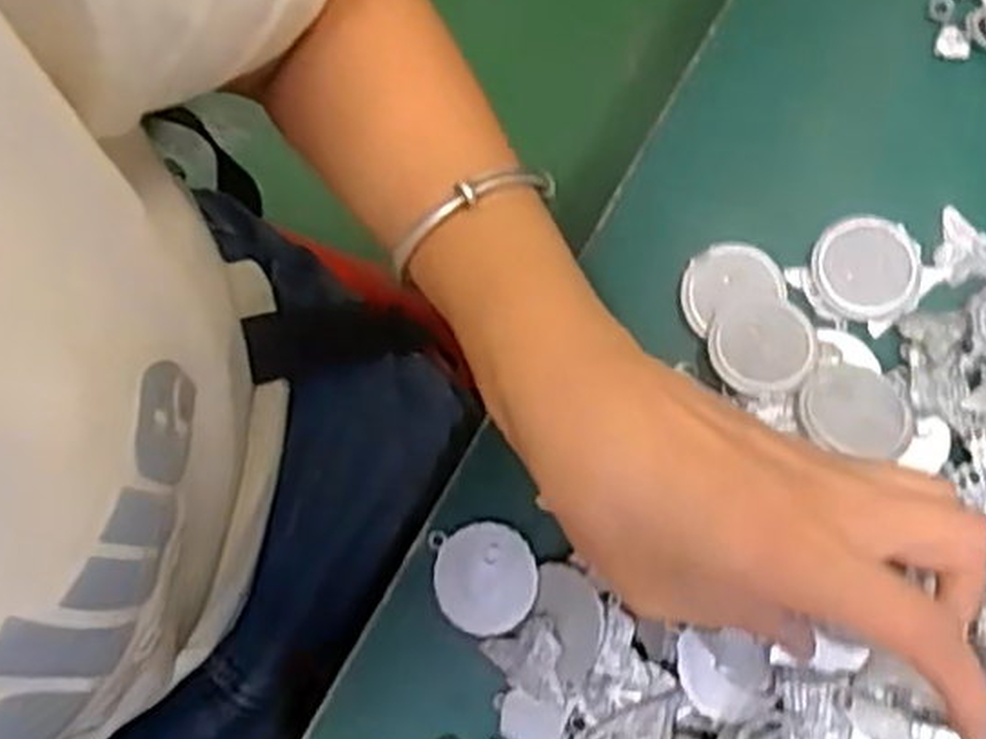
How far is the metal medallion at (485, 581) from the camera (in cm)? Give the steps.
Edges: (485, 522), (485, 642)
True size ≈ 4.3 cm
Apparent size = 642 - 522 = 120 px
Focal length ≈ 1030 px
Distance = focal length × true size / apparent size = 1030 × 4.3 / 120 = 36.9 cm
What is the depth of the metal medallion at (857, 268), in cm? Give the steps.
Edges: (869, 216), (869, 332)
True size ≈ 4.4 cm
Apparent size = 332 - 216 = 116 px
Distance = focal length × true size / apparent size = 1030 × 4.4 / 116 = 39.1 cm
